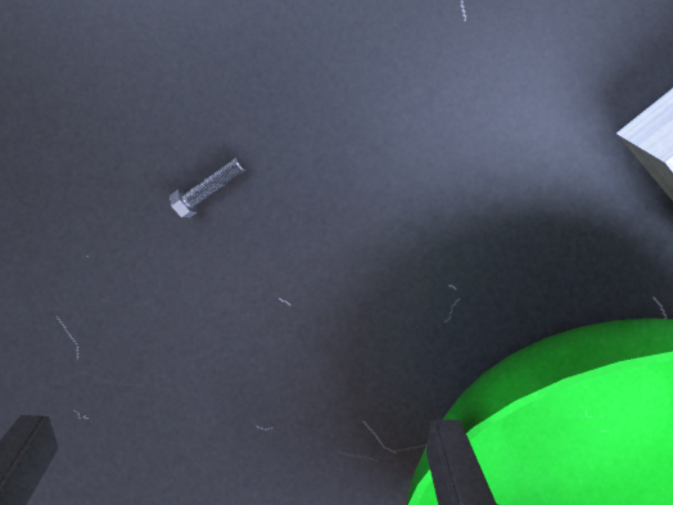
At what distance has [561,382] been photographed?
0.149m

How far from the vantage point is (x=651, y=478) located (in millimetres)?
246

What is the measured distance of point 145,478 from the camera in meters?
0.266

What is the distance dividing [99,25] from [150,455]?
0.201 meters

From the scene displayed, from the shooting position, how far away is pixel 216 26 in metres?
0.161

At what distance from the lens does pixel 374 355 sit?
224mm

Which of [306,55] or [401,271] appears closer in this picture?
[306,55]

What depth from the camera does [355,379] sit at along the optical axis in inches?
9.11

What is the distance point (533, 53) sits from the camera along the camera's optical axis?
165 mm

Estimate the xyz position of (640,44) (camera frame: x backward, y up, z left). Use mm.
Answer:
(-163, 65, -95)

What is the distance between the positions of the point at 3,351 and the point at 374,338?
16.6cm

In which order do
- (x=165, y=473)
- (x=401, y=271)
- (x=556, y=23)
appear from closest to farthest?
1. (x=556, y=23)
2. (x=401, y=271)
3. (x=165, y=473)

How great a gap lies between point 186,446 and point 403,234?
0.154 meters

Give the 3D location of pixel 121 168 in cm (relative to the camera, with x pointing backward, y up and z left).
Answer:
(-18.5, 3.0, 7.9)

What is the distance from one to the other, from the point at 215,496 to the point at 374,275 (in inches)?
6.23

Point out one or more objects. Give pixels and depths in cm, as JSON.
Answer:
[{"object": "bolt", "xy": [206, 188], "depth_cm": 18.0}, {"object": "bowl", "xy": [600, 438], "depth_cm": 24.0}]

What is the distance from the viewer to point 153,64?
16.7cm

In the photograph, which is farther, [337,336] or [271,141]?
[337,336]
